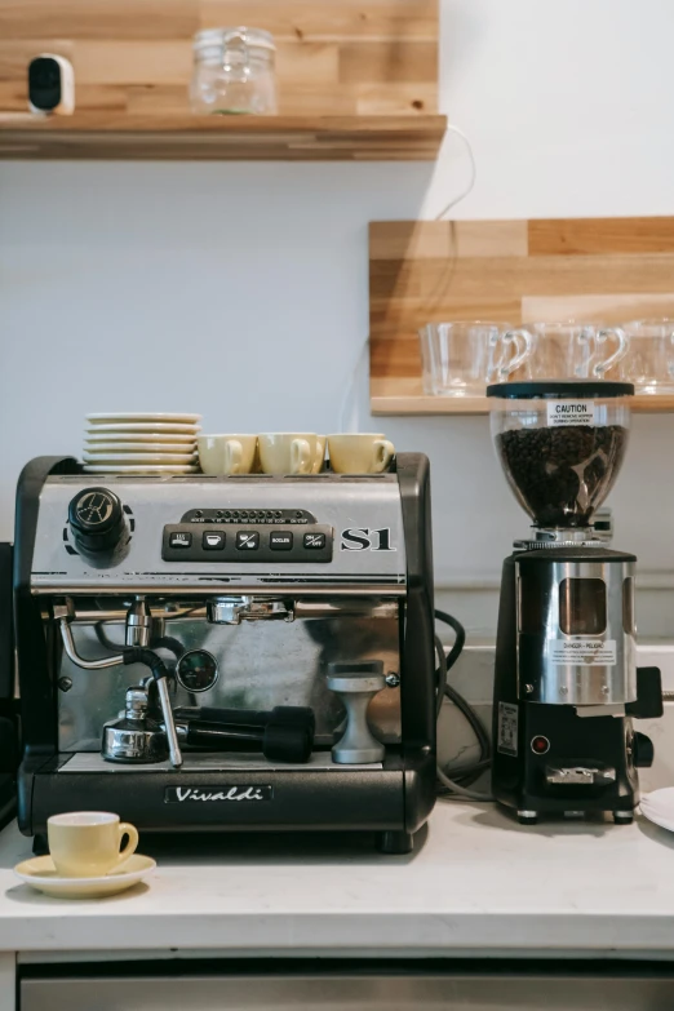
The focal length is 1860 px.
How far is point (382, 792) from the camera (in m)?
1.77
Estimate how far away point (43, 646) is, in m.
1.83
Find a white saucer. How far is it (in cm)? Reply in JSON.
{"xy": [83, 886], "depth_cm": 167.1}
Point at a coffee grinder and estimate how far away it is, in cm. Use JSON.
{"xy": [568, 612], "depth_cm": 189.5}
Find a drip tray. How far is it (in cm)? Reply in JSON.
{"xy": [213, 765], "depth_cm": 180.5}
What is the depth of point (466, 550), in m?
2.26
